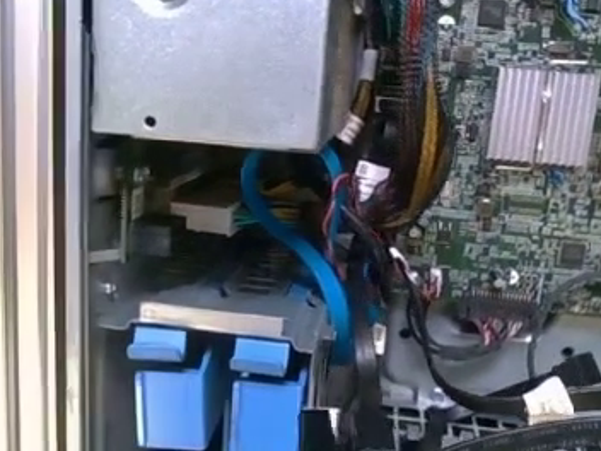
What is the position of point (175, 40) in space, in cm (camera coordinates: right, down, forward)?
(-3.3, -4.8, 17.5)

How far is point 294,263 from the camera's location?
0.870ft

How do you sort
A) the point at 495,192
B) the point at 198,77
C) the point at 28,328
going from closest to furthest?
1. the point at 198,77
2. the point at 495,192
3. the point at 28,328

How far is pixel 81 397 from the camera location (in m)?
0.197

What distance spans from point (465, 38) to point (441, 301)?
0.126 meters

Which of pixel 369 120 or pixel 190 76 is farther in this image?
pixel 369 120

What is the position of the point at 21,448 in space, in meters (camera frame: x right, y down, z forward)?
(-0.166, 0.133, 0.396)

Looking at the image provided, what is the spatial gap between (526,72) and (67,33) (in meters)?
0.201

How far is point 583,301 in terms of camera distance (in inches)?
12.64

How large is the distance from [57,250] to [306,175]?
0.351 ft

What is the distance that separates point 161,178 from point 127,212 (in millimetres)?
19

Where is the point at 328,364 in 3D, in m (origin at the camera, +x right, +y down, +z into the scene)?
(0.010, 0.049, 0.236)

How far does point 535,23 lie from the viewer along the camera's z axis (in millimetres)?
297

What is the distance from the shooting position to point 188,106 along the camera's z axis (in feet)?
0.585

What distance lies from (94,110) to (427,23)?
0.119 metres

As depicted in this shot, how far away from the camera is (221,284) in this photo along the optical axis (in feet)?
0.747

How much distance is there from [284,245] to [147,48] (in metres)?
0.107

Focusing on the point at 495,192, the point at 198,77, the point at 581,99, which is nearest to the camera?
the point at 198,77

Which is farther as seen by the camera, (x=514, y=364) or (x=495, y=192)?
(x=514, y=364)

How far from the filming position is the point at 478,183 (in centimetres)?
31.5

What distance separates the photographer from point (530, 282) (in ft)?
1.057

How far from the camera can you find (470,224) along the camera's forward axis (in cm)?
32.0

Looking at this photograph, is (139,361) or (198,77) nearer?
(198,77)
